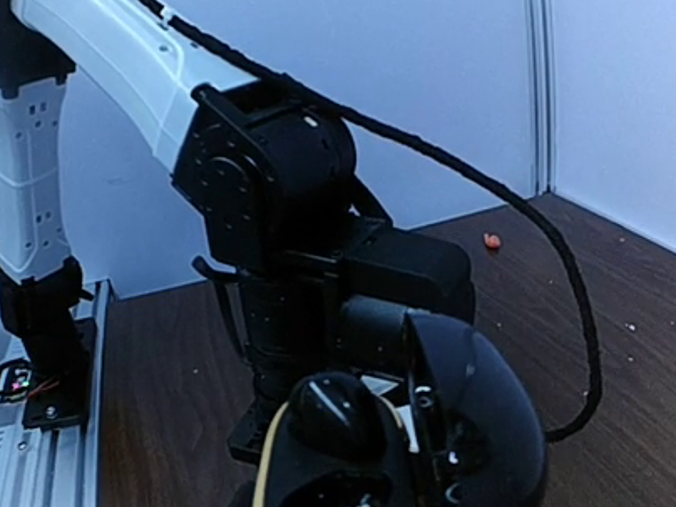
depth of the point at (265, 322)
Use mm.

Roughly 297 mm from the viewpoint.

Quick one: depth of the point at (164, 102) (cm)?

Looks like 26.5 cm.

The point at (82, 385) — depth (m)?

0.532 m.

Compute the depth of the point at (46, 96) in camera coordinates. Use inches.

I'd estimate 15.8 in.

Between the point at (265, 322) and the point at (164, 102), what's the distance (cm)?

About 12.4 cm apart.

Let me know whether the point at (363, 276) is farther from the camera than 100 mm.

Yep.

